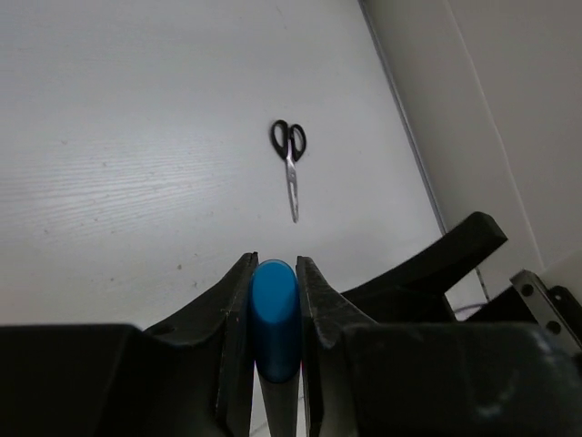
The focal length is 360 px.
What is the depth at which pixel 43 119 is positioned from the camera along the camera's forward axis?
1.143 feet

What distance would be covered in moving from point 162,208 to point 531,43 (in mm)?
691

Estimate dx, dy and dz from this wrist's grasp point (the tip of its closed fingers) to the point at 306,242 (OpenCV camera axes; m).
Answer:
(0.024, 0.011, 0.370)

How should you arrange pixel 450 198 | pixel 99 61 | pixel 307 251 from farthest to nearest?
pixel 450 198
pixel 307 251
pixel 99 61

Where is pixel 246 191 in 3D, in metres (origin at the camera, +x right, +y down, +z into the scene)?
(-0.063, -0.043, 0.477)

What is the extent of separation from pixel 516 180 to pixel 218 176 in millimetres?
590

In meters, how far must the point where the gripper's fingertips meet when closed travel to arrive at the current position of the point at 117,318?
0.27

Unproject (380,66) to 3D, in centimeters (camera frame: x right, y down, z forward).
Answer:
(18.9, -34.1, 76.9)

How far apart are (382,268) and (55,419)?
24.00 inches

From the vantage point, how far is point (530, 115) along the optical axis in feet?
2.15

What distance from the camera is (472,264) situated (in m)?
0.18

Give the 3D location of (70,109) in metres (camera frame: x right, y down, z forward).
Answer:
(-0.232, -0.118, 0.366)

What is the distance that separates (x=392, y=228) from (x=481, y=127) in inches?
11.66

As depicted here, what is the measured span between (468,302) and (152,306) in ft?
2.11

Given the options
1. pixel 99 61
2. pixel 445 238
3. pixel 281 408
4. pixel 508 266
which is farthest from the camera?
pixel 508 266

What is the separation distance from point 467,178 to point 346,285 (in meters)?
0.41

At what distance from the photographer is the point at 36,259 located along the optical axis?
0.32 metres

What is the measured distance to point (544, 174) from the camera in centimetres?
66.2

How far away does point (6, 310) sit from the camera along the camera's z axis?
0.30 meters

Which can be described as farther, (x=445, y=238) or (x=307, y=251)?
(x=307, y=251)

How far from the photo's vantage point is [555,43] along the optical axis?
60.8 cm

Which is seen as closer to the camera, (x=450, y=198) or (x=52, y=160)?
(x=52, y=160)

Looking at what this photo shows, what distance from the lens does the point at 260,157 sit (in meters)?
0.51

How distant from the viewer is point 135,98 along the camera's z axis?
1.352 feet

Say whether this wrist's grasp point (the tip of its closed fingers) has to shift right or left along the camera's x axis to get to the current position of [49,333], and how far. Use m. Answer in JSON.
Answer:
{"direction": "left", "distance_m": 0.018}

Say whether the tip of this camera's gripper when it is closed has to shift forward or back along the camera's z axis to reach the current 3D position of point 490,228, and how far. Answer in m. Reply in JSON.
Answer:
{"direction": "forward", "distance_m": 0.027}

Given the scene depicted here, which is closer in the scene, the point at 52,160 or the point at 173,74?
the point at 52,160
